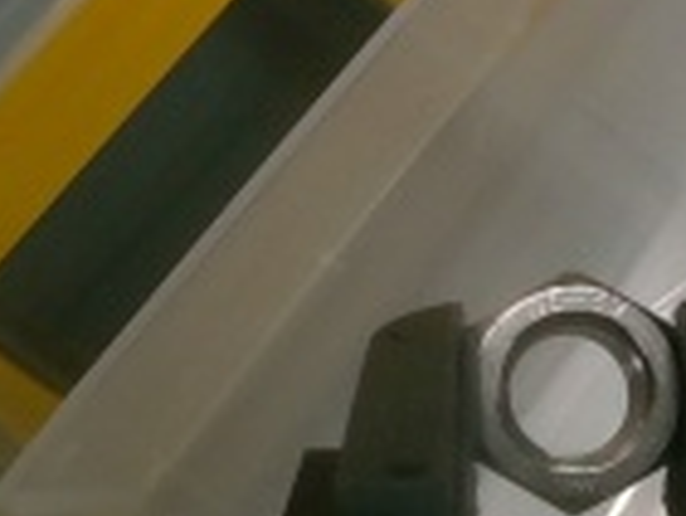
* **measured depth of the spot at (498, 211):** 23 cm
* **the spot at (673, 153) depth estimate:** 23 cm
* **depth of the spot at (182, 75):** 23 cm
* **the spot at (523, 182) distance from viewpoint:** 23 cm
